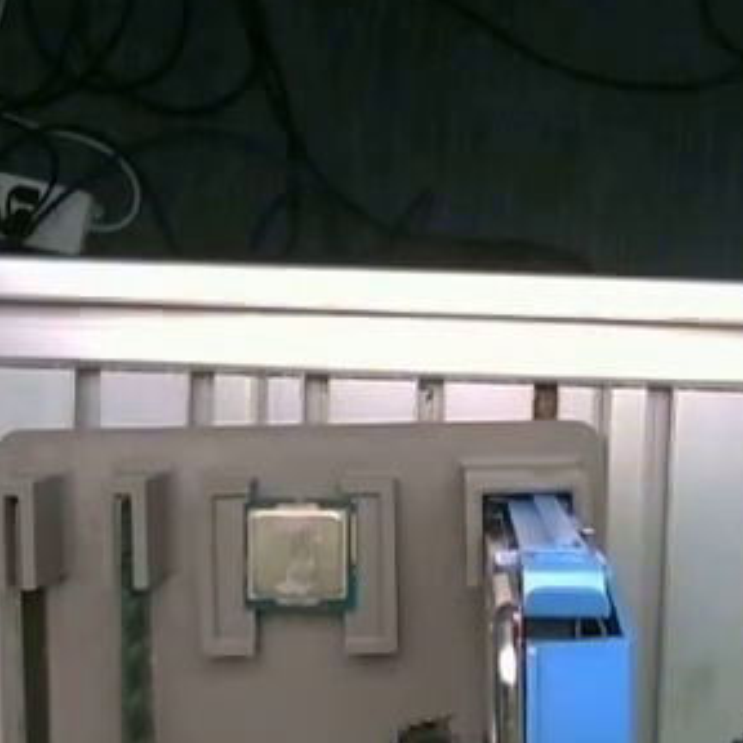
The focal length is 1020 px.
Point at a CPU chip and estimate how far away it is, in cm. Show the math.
Position in the image: (300, 553)
Edge pixels: (246, 554), (352, 554)
Size in pixels = 352 - 246 = 106 px
Actual size ≈ 3.5 cm
Depth = focal length · actual size / size in pixels = 1020 · 3.5 / 106 = 33.7 cm
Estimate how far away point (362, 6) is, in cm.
116.7
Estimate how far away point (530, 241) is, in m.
1.180
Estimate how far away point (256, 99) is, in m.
1.169
